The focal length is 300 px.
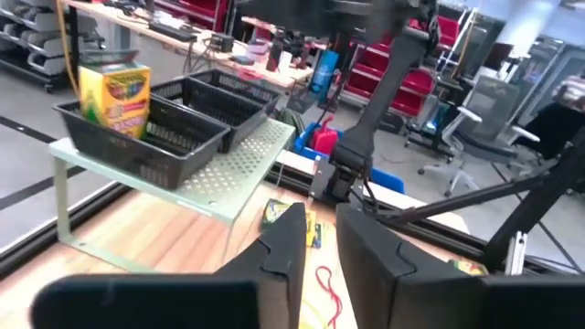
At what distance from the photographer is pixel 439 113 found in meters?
3.63

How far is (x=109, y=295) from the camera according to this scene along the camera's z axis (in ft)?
0.12

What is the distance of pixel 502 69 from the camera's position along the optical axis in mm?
3300

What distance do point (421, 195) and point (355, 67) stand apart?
2.02 meters

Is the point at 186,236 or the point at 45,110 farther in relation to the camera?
the point at 45,110

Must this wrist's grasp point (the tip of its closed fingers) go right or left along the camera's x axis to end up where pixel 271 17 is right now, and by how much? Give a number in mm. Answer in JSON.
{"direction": "left", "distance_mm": 33}

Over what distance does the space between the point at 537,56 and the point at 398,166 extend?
225.6 cm

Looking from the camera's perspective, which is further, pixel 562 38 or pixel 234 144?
pixel 562 38

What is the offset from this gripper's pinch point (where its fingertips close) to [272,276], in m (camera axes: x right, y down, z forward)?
(-0.014, 0.003, -0.051)

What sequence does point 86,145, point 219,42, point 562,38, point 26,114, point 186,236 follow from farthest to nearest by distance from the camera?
point 562,38
point 26,114
point 219,42
point 186,236
point 86,145

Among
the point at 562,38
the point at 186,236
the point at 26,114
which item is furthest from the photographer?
the point at 562,38

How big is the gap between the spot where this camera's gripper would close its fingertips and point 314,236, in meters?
0.46

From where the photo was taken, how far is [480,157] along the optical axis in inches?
109.91

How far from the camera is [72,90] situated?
2.52 meters

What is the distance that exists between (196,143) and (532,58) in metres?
4.48

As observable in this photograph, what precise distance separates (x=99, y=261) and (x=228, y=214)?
21.9 centimetres

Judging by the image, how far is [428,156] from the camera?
3599mm

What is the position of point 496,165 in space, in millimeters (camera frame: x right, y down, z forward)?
(2553, -17, 3712)

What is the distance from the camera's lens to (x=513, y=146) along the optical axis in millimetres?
2929

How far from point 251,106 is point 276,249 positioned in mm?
439

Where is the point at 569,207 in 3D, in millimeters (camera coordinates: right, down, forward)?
(3224, 479, 3448)

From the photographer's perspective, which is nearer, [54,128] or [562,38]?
[54,128]

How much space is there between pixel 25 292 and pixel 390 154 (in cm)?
330.9

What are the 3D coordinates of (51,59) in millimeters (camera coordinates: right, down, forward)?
(-1921, -848, 2312)

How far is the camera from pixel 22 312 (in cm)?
32.0

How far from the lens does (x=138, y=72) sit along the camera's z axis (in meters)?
0.34

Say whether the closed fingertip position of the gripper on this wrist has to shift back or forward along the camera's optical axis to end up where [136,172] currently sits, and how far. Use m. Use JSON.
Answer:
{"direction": "forward", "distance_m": 0.214}
